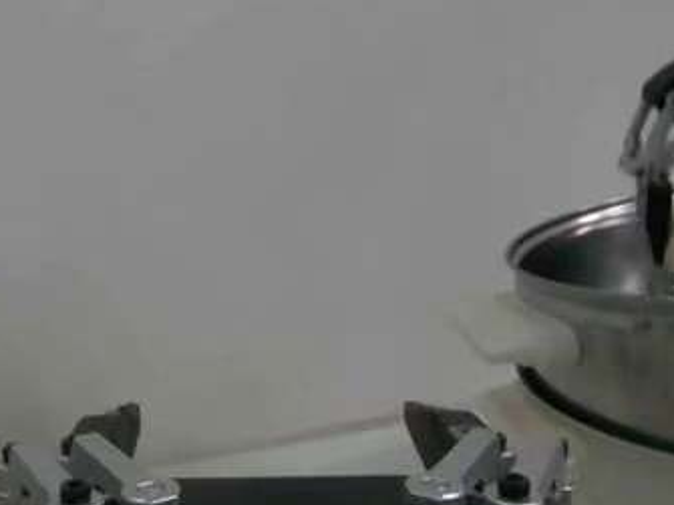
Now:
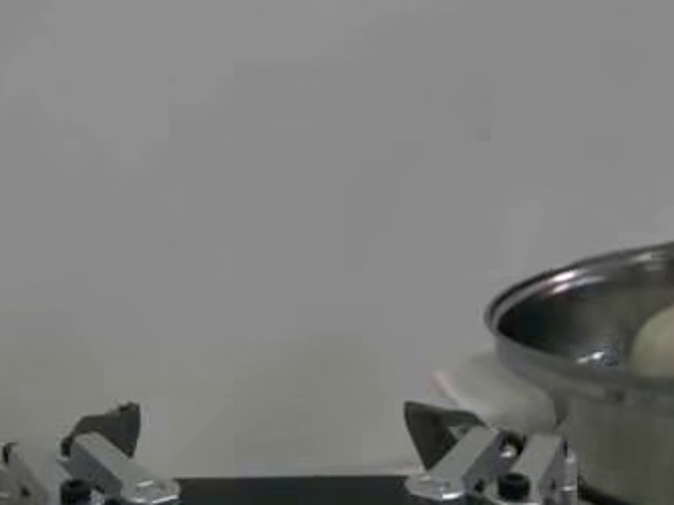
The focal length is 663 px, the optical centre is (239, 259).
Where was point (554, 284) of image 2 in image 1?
[577, 226]
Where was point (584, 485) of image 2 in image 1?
[607, 419]
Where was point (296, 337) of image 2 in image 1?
[310, 288]
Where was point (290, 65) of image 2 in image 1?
[302, 8]
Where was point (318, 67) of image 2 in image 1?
[331, 10]
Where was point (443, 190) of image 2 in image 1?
[460, 136]
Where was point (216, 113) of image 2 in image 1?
[227, 60]
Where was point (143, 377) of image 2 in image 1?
[157, 330]
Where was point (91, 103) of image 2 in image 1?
[99, 52]
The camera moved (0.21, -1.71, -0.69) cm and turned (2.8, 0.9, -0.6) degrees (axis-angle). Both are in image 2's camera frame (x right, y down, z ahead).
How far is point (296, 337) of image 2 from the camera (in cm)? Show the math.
In image 1: (310, 288)
Lens distortion: small
Corrected for the turn = (310, 288) rotated by (-2.8, -0.9, 0.6) degrees = (299, 321)
Disparity in y = 321 - 337 = -16 px
Pixels from centre = 321 - 259 = 62 px
Depth = (focal length * move down - pixels from centre * move ahead) / disparity = (663 * (-1.71) - 62 * (-0.69)) / (-16) = (-1133.73 - (-42.78)) / (-16) = -1090.95 / (-16) = 68.2 cm
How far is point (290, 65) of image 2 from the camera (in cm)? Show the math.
In image 1: (302, 8)
Lens distortion: small
Corrected for the turn = (302, 8) rotated by (-2.8, -0.9, 0.6) degrees = (293, 45)
Disparity in y = 45 - 65 = -20 px
Pixels from centre = 45 - 259 = -214 px
Depth = (focal length * move down - pixels from centre * move ahead) / disparity = (663 * (-1.71) - (-214) * (-0.69)) / (-20) = (-1133.73 - 147.66) / (-20) = -1281.39 / (-20) = 64.1 cm
